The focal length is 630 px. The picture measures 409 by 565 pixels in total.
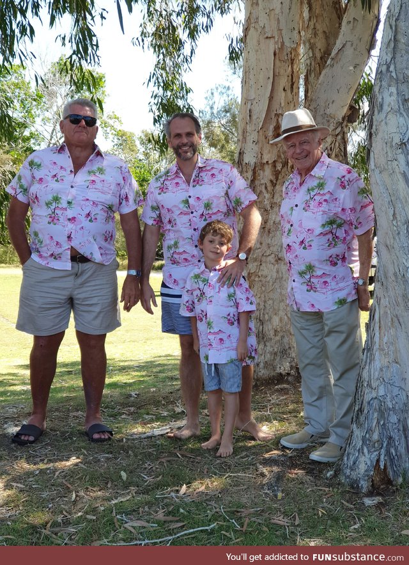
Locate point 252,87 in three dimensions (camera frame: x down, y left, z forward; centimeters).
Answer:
(-169, -41, 548)

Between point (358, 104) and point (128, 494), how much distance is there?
5.58m

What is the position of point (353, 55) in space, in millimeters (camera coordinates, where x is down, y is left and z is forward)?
(-1886, -1240, 5254)

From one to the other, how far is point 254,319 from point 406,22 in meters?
3.09

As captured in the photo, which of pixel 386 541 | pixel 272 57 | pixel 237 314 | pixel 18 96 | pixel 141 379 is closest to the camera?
pixel 386 541

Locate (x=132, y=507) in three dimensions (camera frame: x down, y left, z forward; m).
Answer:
(1.15, 0.37, 3.24)

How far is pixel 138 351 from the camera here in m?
9.77

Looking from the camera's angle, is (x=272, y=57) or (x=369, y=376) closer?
(x=369, y=376)

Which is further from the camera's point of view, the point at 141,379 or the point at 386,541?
the point at 141,379

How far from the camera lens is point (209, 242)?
3949 mm

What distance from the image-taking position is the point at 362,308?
12.2 feet

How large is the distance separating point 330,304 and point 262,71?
2.56 metres

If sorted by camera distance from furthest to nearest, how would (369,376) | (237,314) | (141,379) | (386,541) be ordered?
(141,379), (237,314), (369,376), (386,541)

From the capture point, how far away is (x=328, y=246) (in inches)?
148

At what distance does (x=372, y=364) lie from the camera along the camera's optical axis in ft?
11.0

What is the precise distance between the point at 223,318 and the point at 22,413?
7.27 ft

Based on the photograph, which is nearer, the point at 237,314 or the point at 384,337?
the point at 384,337

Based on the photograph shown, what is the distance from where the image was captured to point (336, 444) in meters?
3.79

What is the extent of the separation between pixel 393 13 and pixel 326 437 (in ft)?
8.31

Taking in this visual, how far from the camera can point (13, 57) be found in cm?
596

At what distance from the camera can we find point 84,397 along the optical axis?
594cm

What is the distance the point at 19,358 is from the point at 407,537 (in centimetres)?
745

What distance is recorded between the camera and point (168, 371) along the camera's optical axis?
7.62 metres
